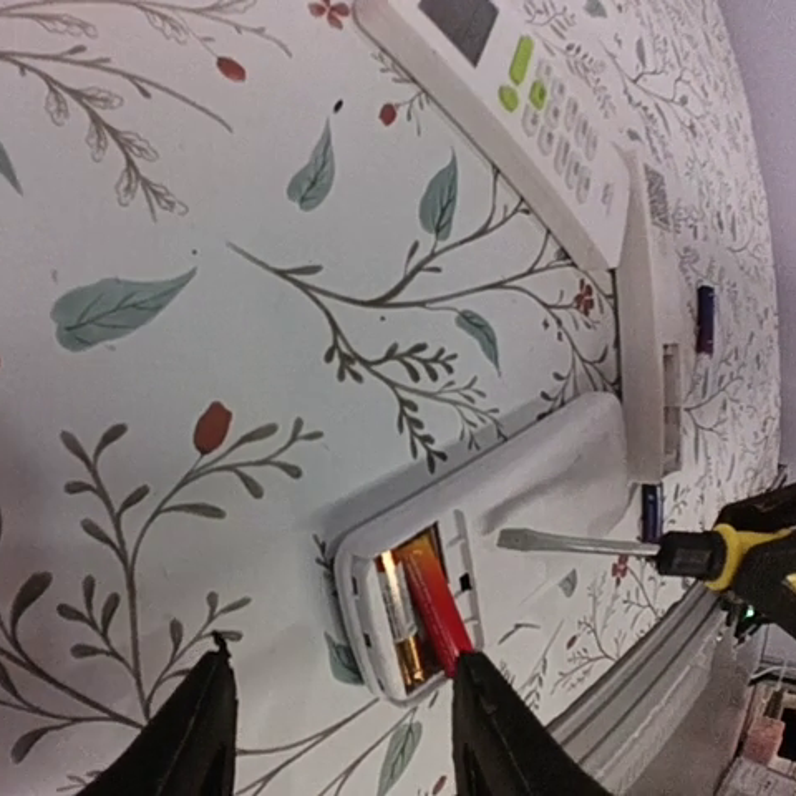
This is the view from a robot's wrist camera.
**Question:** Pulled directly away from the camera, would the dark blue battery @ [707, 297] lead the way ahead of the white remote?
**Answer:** yes

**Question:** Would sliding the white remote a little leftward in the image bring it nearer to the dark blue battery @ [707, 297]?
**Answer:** no

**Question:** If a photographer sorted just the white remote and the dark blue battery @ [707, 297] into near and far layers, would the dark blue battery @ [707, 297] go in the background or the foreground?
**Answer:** the background

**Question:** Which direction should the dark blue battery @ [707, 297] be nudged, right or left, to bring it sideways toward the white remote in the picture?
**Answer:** left

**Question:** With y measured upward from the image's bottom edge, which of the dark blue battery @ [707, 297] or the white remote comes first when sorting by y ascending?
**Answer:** the dark blue battery

